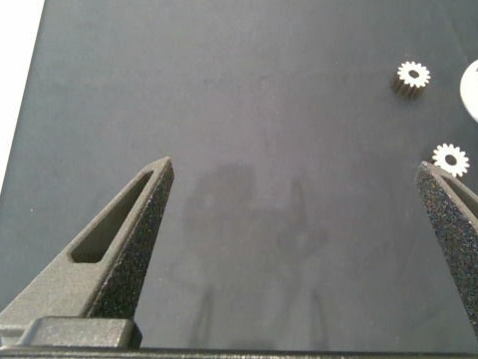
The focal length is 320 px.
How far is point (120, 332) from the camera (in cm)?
6.0
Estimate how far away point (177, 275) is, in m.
0.323
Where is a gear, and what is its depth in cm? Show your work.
Position in the image: (445, 151)
Endpoints: (436, 149), (466, 168)
Apparent size = √((466 - 436)² + (168 - 149)²) = 36 px
True size ≈ 3.9 cm
Distance from the camera = focal length × true size / apparent size = 320 × 3.9 / 36 = 34.7 cm
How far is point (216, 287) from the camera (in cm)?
32.0
